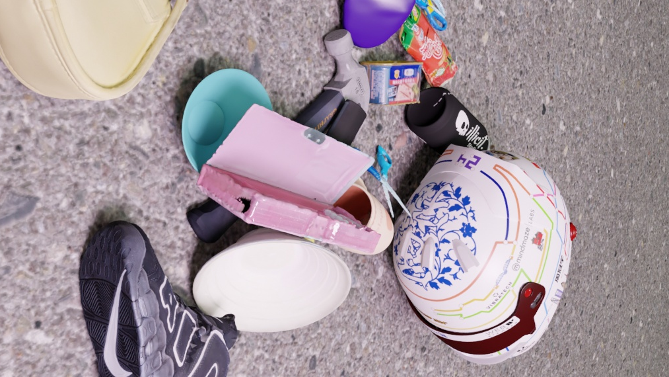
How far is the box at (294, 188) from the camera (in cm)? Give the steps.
Edges: (208, 160), (390, 240)
Physical size across the view ≈ 21.8 cm
Size in the image = √((390 - 208)² + (240 - 160)²) = 199 px
Focal length ≈ 610 px
Distance from the camera = focal length · physical size / size in the image = 610 · 21.8 / 199 = 66.8 cm
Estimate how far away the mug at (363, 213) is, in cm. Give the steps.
Edges: (359, 178), (359, 254)
Physical size across the view ≈ 10.2 cm
Size in the image = 254 - 178 = 76 px
Distance from the camera = focal length · physical size / size in the image = 610 · 10.2 / 76 = 81.9 cm
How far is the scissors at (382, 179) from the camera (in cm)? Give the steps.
Edges: (384, 149), (408, 216)
Physical size across the view ≈ 9.9 cm
Size in the image = √((408 - 384)² + (216 - 149)²) = 71 px
Distance from the camera = focal length · physical size / size in the image = 610 · 9.9 / 71 = 85.1 cm
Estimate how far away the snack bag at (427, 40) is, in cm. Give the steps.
Edges: (407, 18), (447, 81)
Physical size across the view ≈ 11.2 cm
Size in the image = √((447 - 407)² + (81 - 18)²) = 75 px
Distance from the camera = focal length · physical size / size in the image = 610 · 11.2 / 75 = 91.1 cm
